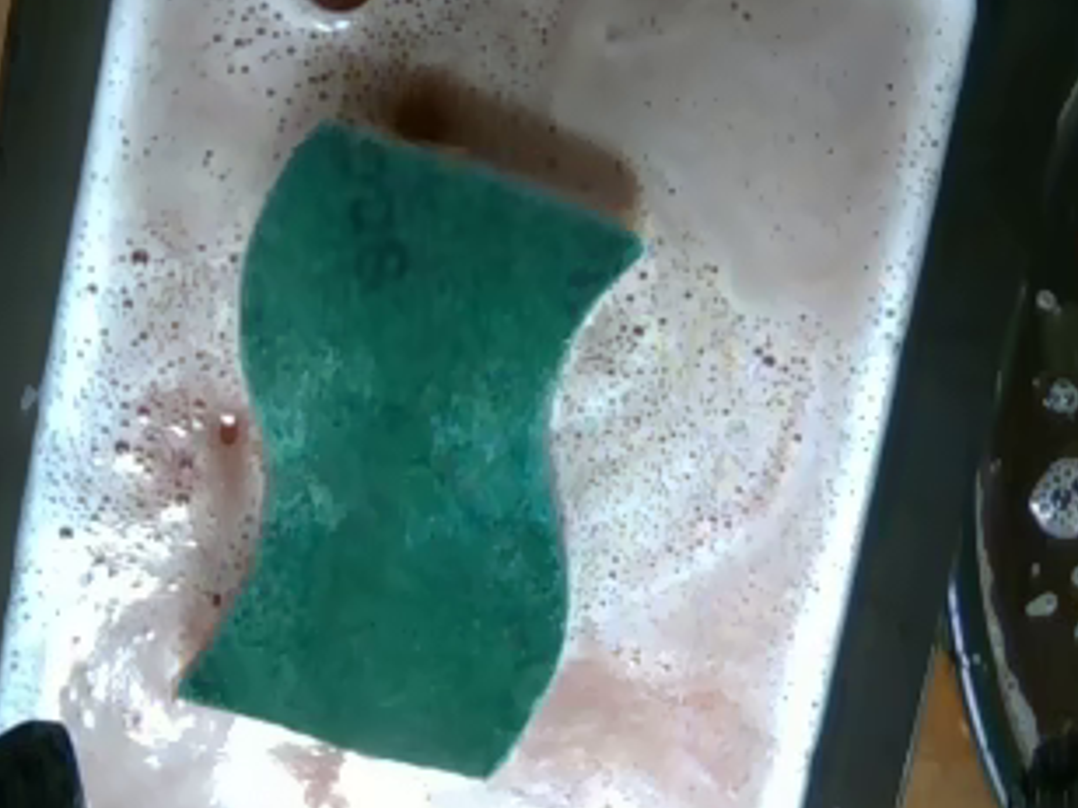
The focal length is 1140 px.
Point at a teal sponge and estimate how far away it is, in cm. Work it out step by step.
Location: (411, 459)
Endpoints: (343, 747), (462, 161)
Span in the image = sqrt((462 - 343)^2 + (747 - 161)^2) = 598 px
Physical span ≈ 11.4 cm
Distance from the camera = focal length * physical span / span in the image = 1140 * 11.4 / 598 = 21.7 cm
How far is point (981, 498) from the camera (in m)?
0.254
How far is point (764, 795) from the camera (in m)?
0.255
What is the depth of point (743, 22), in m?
0.234
